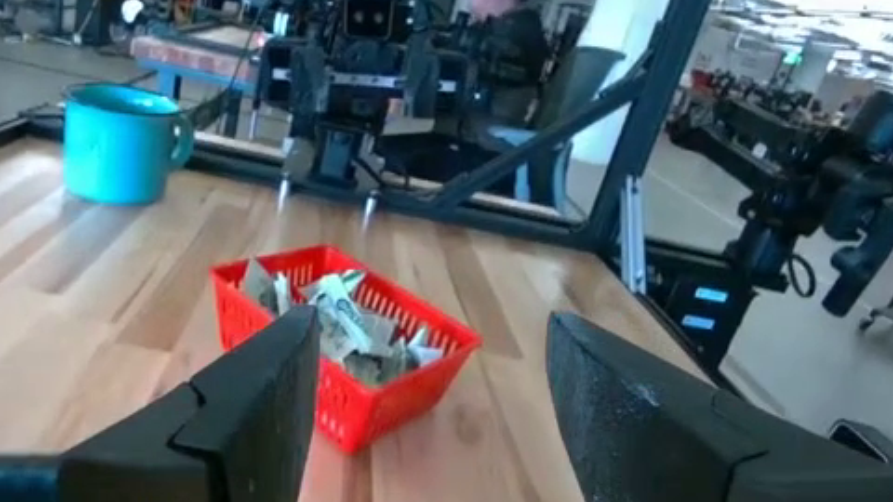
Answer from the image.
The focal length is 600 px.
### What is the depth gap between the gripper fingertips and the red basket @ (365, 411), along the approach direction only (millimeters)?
178 mm

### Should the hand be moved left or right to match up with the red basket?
left

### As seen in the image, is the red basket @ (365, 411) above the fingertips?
no

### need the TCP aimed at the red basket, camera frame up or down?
down

